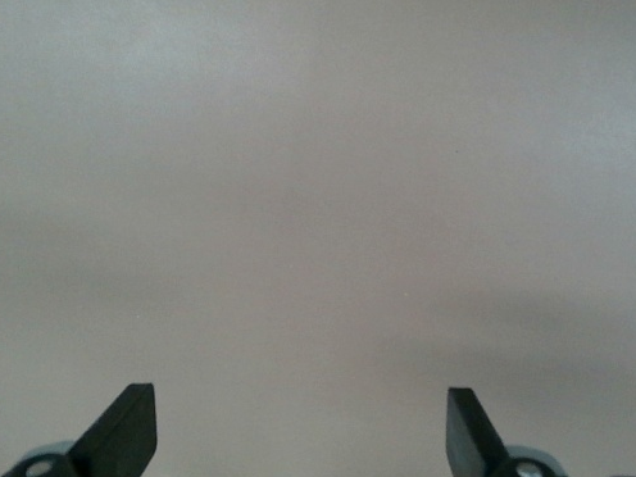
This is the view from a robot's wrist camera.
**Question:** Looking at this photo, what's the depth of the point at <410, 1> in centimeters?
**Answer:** The camera is 50.5 centimetres from the point at <410, 1>.

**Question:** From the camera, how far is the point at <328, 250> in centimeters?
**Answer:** The camera is 56.4 centimetres from the point at <328, 250>.

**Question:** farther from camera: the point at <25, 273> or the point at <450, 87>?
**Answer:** That's the point at <25, 273>.

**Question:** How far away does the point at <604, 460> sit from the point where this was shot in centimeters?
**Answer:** The depth is 58.1 centimetres.

